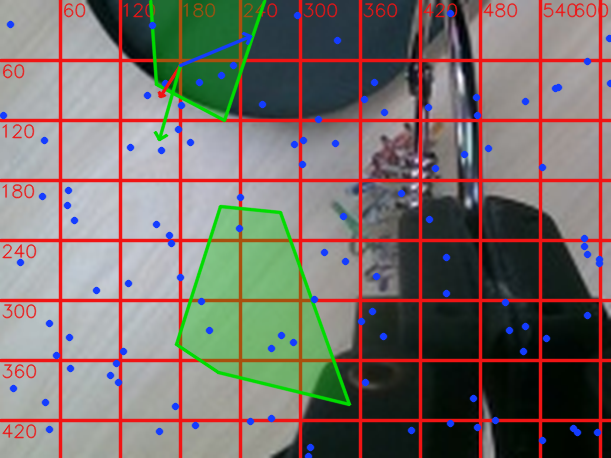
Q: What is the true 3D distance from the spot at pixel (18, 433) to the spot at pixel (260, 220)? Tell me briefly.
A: About 13.9 cm apart.
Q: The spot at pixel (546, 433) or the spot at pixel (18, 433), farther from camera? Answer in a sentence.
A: My answer is the spot at pixel (18, 433).
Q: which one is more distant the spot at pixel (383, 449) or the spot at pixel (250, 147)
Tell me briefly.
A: The spot at pixel (250, 147), by depth.
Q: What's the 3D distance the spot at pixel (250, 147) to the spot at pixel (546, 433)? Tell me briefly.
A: Looks like 24.2 cm.
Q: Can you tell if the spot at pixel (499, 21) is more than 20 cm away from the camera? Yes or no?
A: Yes
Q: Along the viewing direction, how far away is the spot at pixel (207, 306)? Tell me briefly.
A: 31.8 cm from the camera.
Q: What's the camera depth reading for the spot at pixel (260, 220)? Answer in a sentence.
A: It's about 31.2 cm away.
